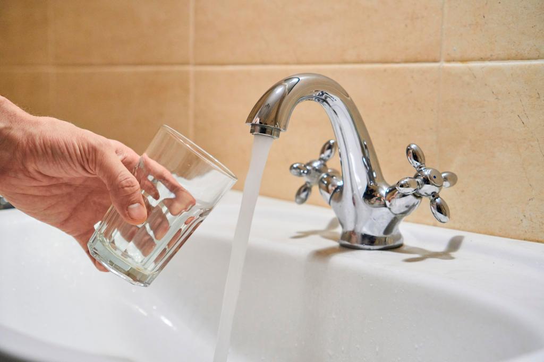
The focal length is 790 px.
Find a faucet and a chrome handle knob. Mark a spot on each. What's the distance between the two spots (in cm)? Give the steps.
Faucet: at (358, 165), depth ≈ 67.6 cm
Chrome handle knob: at (427, 183), depth ≈ 64.3 cm
Gap across the image ≈ 5.4 cm
Depth gap = 67.6 − 64.3 = 3.3 cm
Total distance = √(gap across the image² + depth gap²) = √(5.4² + 3.3²) = 6.3 cm
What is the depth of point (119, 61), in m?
0.999
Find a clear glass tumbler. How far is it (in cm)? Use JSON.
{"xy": [166, 205], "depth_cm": 57.8}
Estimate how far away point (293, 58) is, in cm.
83.7
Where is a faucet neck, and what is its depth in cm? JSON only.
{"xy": [339, 119], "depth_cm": 66.8}
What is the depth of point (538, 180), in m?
0.689
